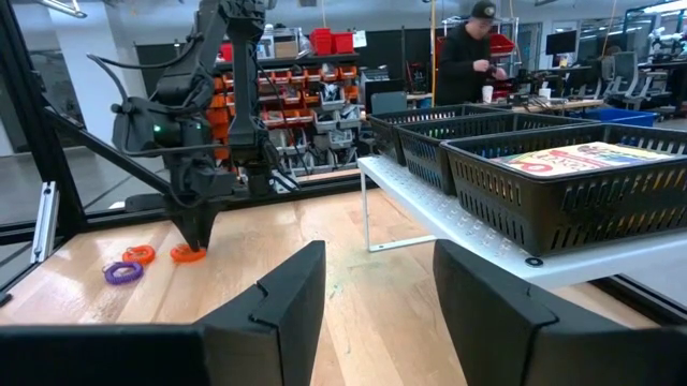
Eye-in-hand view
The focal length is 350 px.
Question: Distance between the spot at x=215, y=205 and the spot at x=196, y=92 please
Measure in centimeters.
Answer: I'd say 17 cm.

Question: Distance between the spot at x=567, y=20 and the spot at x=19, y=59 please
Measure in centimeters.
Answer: I'd say 576 cm.

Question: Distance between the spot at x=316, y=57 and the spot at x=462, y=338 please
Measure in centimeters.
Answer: I'd say 233 cm.

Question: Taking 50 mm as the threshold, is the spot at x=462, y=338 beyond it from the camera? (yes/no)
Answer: Yes.

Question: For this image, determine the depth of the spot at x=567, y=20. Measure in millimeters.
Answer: 4618 mm.

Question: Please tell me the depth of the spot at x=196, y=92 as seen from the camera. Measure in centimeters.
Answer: It's roughly 51 cm from the lens.

